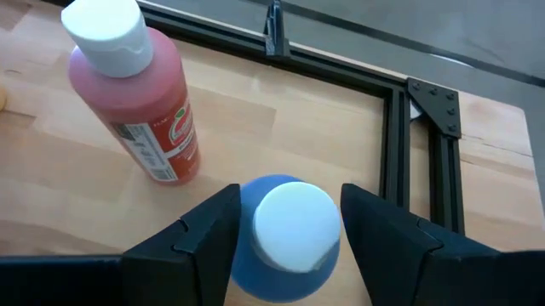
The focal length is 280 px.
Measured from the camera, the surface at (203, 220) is 72 mm away.
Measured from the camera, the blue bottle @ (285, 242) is 80 mm away.
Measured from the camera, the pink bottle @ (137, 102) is 123 mm away.
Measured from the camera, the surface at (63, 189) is 226 mm away.
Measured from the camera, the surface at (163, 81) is 126 mm away.
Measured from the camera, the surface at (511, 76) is 1620 mm away.
